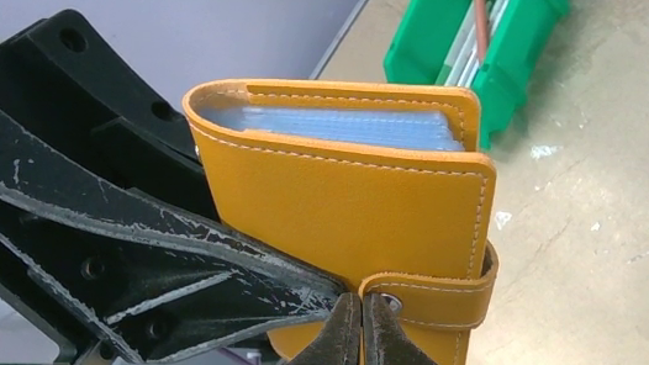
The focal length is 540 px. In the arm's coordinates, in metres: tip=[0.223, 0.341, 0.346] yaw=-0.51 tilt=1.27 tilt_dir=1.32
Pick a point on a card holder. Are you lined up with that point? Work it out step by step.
Card holder: at (352, 176)
Where the gripper would land if it went straight down: (646, 363)
Offset right in the image ≈ 0.021 m, after correcting for the viewing angle (in raw pixels, the point is left of the landing spot)
Offset up in the image ≈ 0.022 m
Image right, in the arm's axes = (cos(yaw), sin(yaw)) = (cos(-0.51), sin(-0.51)) = (0.873, -0.488)
Image up, in the arm's axes = (-sin(yaw), cos(yaw)) = (0.488, 0.873)
Move = offset right × image right + offset up × image up = 0.021 × (0.873, -0.488) + 0.022 × (0.488, 0.873) = (0.029, 0.009) m
Goal = tip + move = (0.223, 0.341) + (0.029, 0.009) = (0.252, 0.350) m
Distance to move = √(0.029² + 0.009²) = 0.030 m
Lined up (within 0.02 m)? 0.030 ≥ 0.02, so no
